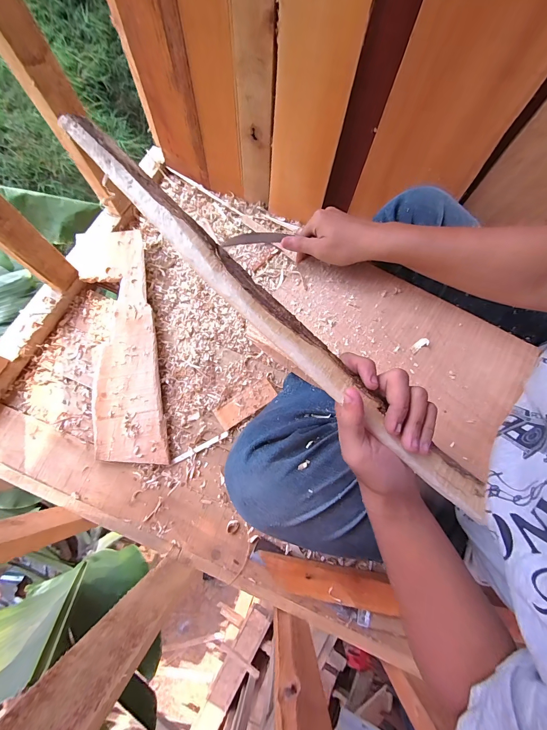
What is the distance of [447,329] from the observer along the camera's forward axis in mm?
403

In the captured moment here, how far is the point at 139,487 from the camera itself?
20.92 inches

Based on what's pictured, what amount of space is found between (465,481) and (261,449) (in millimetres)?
185

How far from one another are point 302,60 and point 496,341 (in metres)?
0.476

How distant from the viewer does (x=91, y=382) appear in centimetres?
57.6

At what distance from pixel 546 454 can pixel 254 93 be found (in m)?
0.619

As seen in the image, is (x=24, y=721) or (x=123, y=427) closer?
(x=24, y=721)

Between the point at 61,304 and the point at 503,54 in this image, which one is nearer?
the point at 503,54

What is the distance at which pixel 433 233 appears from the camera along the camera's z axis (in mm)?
358

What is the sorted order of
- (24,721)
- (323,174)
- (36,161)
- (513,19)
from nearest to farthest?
(24,721) < (513,19) < (323,174) < (36,161)

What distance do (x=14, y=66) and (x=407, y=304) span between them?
0.613 meters

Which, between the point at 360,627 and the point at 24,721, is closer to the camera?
the point at 24,721

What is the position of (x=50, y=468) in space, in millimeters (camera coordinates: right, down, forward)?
(-388, 180, 532)

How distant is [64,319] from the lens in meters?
0.610

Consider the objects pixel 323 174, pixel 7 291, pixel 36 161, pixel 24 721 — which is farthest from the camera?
pixel 36 161

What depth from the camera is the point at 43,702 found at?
0.210 m

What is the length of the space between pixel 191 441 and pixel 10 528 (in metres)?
0.261

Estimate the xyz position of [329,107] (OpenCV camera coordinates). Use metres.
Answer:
(0.091, -0.417, 0.496)

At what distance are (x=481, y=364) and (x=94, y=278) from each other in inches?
26.32

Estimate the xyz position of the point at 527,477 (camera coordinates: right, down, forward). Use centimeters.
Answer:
(21.3, 9.5, 25.7)

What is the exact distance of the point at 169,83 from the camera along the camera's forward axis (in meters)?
0.521

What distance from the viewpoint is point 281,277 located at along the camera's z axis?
65.3cm

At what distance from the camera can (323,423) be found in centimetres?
33.5
